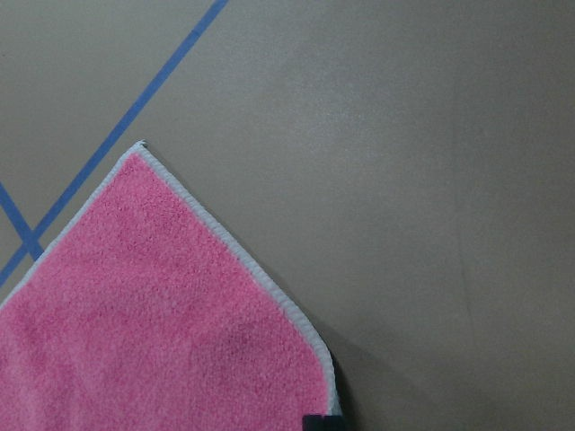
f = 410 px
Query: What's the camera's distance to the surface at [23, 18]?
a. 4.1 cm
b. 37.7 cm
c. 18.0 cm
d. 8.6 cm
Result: b.
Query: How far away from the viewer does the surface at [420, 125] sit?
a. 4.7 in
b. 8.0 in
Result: b.
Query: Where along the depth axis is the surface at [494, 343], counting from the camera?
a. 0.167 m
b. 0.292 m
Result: a.
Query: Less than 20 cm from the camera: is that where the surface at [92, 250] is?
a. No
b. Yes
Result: a.
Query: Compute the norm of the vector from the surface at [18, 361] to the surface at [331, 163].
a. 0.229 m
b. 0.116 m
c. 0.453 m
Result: a.
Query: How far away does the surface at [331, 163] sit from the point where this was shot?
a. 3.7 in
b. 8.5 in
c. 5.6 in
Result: b.
